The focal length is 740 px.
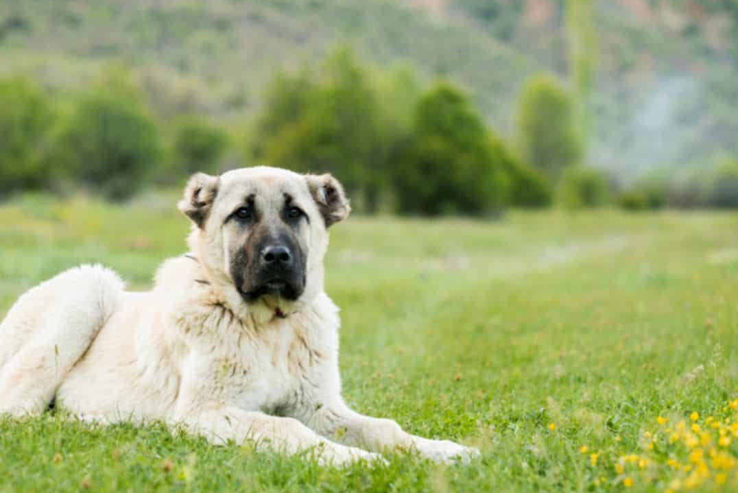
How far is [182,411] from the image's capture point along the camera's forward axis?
5185 mm

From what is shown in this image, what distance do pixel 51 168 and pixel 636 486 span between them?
5200cm

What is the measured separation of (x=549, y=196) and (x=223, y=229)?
61.7m

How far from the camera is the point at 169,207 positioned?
36914 mm

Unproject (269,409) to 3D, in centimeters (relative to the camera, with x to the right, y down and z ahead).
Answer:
(-74, 120, 541)

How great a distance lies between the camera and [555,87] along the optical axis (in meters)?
72.8

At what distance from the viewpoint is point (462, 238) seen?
3318 centimetres

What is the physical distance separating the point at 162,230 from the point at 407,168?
88.4 feet

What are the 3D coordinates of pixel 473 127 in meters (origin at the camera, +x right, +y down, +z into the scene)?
(6.93, -7.99, 50.27)

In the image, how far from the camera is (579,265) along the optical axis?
21171 millimetres

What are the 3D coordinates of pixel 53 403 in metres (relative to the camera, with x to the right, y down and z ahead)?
(-2.59, 1.29, 5.86)

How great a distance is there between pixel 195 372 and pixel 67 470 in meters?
1.43

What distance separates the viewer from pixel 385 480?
13.4ft

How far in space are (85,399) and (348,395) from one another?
231 cm

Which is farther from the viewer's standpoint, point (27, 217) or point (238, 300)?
point (27, 217)

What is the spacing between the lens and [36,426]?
481 centimetres

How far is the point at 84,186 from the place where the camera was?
4749 cm

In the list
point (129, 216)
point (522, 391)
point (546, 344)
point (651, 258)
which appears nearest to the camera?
point (522, 391)

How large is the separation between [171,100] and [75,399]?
70588 millimetres

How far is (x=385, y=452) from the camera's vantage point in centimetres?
465

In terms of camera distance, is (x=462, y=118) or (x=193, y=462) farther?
(x=462, y=118)

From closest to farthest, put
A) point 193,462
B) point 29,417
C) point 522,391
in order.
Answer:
point 193,462, point 29,417, point 522,391

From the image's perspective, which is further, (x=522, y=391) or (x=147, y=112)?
(x=147, y=112)
